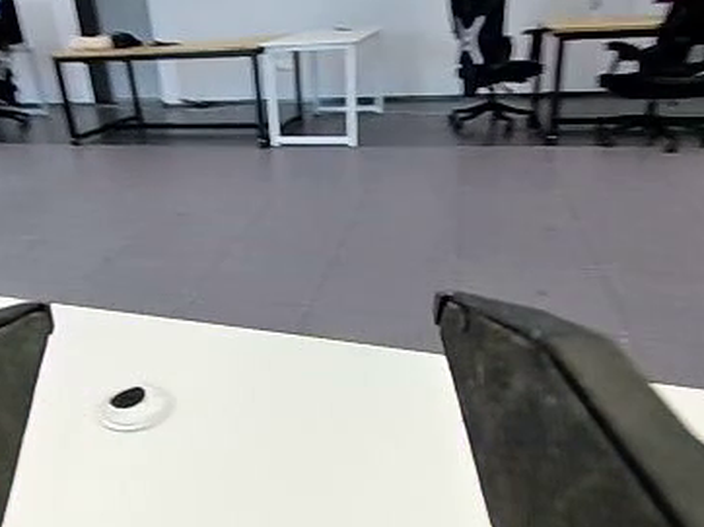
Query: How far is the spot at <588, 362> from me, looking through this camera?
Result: around 7.3 centimeters
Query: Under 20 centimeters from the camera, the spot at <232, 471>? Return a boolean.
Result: false
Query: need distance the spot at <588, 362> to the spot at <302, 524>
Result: around 30.3 centimeters
